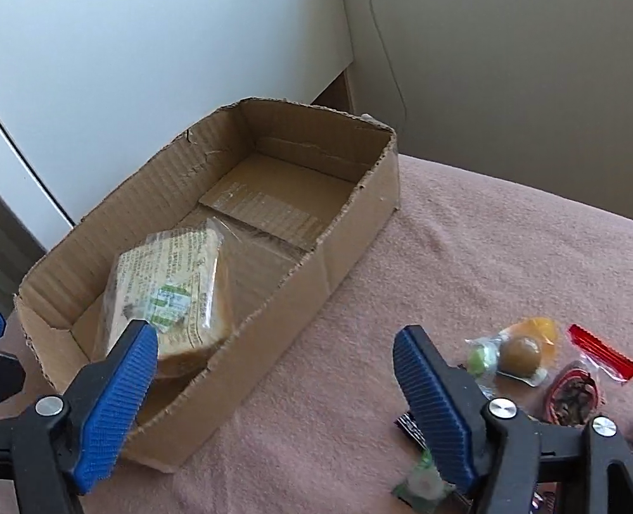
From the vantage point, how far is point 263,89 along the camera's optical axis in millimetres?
536

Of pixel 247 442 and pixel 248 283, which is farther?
pixel 248 283

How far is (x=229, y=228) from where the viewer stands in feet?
0.998

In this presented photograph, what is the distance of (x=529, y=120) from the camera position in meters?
0.604

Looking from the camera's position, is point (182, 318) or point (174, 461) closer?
point (174, 461)

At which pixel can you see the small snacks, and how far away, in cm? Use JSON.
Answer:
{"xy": [523, 353], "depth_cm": 19.4}

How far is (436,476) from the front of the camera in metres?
0.158

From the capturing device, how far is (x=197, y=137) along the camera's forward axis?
1.037ft

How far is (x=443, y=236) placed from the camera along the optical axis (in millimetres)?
268

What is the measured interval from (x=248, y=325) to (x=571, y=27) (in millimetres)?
640

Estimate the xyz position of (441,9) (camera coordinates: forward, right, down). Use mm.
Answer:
(541, 226, -409)

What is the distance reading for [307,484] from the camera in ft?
0.601

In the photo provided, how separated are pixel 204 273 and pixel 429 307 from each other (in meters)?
0.141

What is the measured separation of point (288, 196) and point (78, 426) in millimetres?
269

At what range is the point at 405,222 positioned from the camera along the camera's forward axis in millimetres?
282

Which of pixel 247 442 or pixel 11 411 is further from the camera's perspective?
pixel 11 411

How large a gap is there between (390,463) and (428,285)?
0.377 feet

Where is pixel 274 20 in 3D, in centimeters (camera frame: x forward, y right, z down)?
(50.0, -5.4, -34.9)
